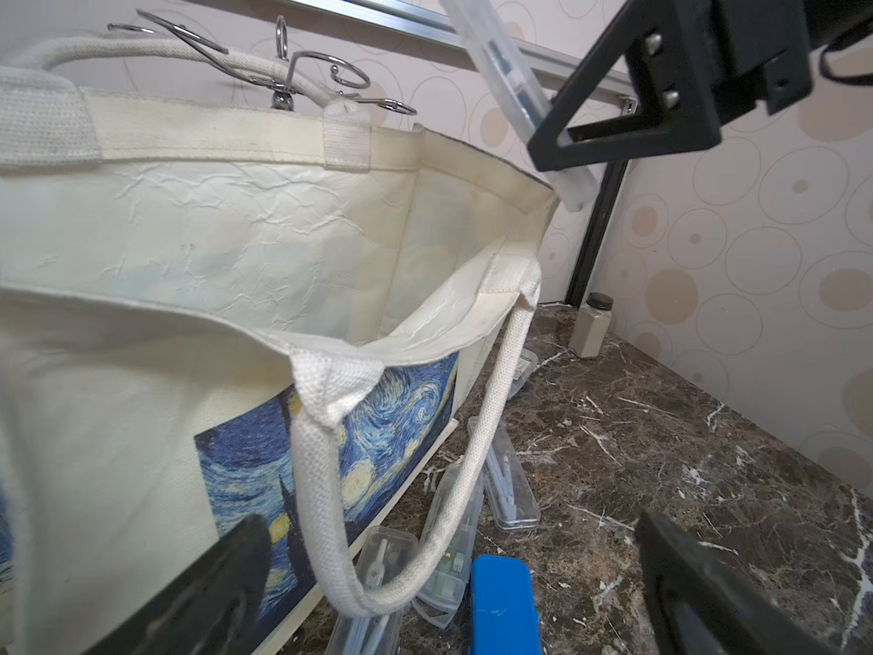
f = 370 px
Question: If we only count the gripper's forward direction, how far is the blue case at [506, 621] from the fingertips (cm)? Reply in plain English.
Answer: 9.0 centimetres ahead.

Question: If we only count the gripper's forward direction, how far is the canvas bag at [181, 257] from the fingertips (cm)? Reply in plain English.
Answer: 16.4 centimetres ahead.

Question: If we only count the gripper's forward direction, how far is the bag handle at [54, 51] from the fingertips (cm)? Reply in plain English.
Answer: 18.5 centimetres ahead.

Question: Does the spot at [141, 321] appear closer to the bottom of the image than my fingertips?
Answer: No.

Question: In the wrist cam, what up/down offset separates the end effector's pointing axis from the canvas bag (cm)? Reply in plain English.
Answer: Moving 1.9 centimetres up aligns it.

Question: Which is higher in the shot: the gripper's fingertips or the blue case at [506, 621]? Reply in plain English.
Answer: The gripper's fingertips are higher in the shot.

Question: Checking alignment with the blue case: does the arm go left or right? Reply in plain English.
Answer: Right.

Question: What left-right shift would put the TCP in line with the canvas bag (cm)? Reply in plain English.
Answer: Approximately 17.2 centimetres left.

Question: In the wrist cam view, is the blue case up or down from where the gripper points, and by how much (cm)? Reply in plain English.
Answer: Shift 22.2 centimetres down to line up.

